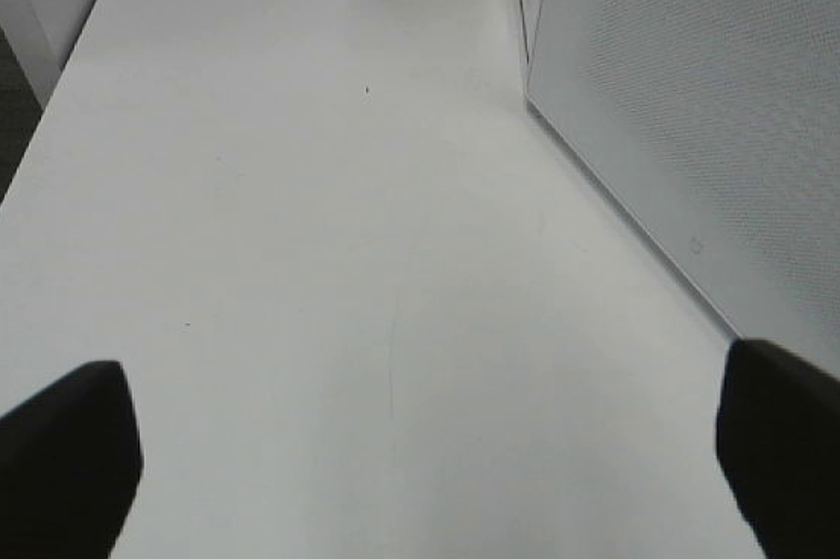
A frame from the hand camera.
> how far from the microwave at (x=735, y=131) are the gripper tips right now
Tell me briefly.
I'd put it at 30.2 centimeters.
